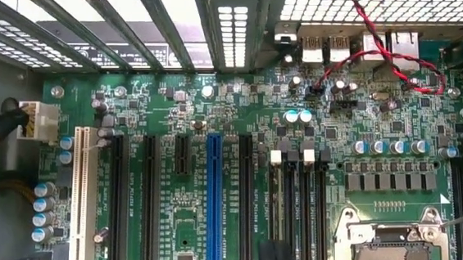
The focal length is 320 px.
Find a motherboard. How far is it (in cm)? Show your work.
Position in the image: (172, 172)
Endpoints: (40, 186), (452, 175)
Size in pixels = sqrt((452 - 40)**2 + (186 - 175)**2) = 412 px
Actual size ~ 27.1 cm
Depth = focal length * actual size / size in pixels = 320 * 27.1 / 412 = 21.0 cm
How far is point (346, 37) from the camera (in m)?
0.209
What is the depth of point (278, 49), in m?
0.220
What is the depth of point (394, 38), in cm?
19.6
